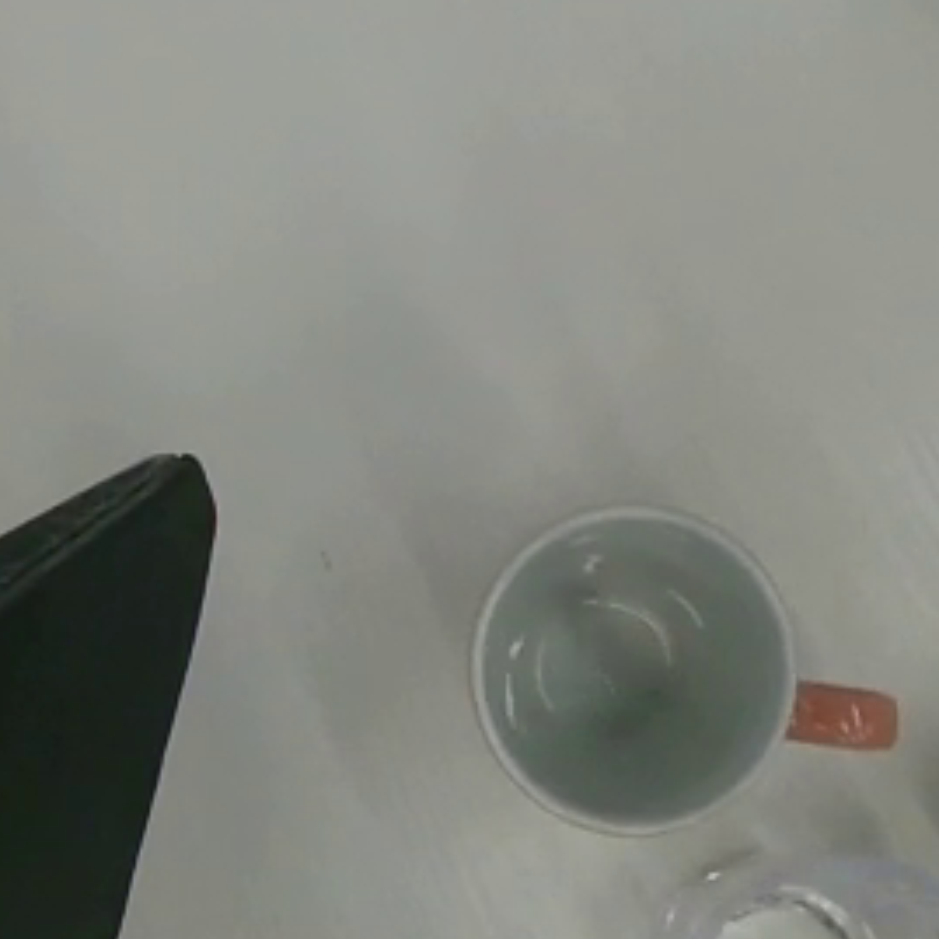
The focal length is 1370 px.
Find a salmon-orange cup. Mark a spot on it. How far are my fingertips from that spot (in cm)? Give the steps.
Where the fingertips would meet: pixel (595, 488), depth ≈ 14.9 cm
Salmon-orange cup: pixel (633, 668), depth ≈ 36.4 cm
Forward = object depth - fingertip depth = 36.4 - 14.9 = 21.5 cm
Right of the fingertips ≈ 1.1 cm
Down from the fingertips ≈ 7.6 cm
Straight-line distance = sqrt(forward^2 + right^2 + down^2) = sqrt(21.5^2 + 1.1^2 + 7.6^2) = 22.8 cm
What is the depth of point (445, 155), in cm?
40.4
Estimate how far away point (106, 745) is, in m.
0.120
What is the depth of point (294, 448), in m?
0.379
